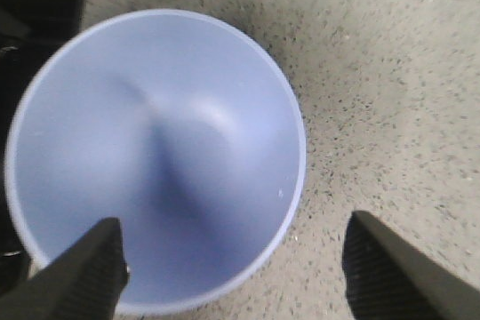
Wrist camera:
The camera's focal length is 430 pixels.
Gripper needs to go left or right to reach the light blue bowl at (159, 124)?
Left

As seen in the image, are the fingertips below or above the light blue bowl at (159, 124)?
Below

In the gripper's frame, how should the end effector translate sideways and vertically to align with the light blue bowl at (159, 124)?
Left: 4.8cm; down: 2.4cm

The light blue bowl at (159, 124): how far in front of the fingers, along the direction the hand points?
16.3cm

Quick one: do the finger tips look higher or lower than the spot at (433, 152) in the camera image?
Lower

